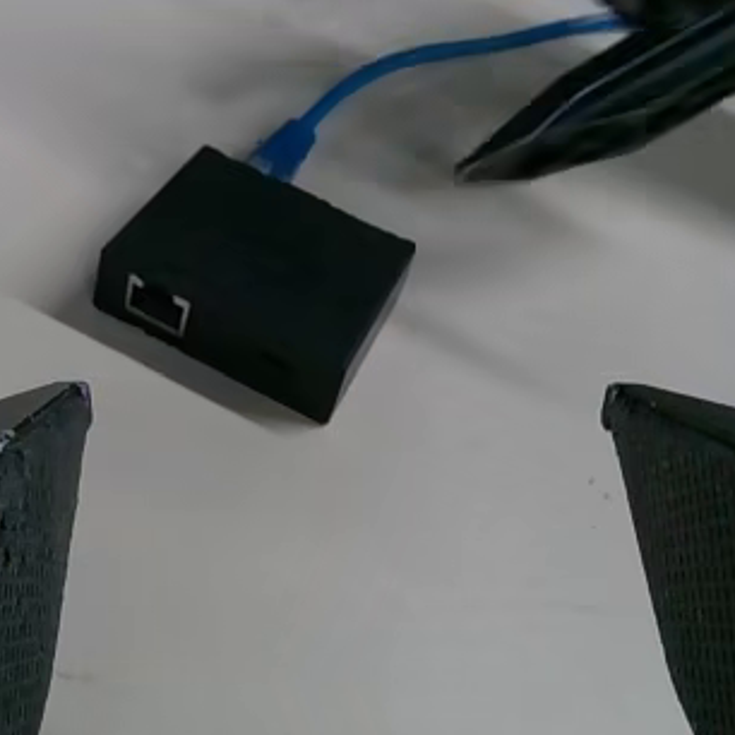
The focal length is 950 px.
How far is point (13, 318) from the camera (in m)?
0.19
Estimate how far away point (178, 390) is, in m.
0.19
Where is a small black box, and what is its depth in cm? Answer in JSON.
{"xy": [238, 265], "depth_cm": 19.3}
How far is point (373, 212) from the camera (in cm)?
23.6
